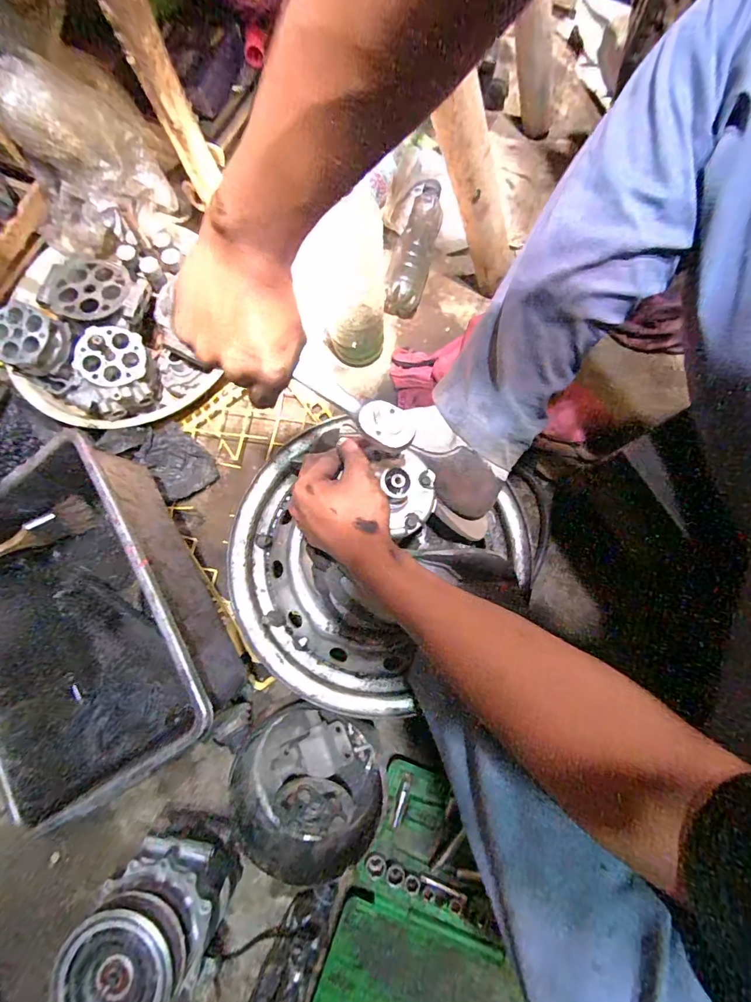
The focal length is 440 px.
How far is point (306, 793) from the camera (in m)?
0.542
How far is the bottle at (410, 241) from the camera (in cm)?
76.6
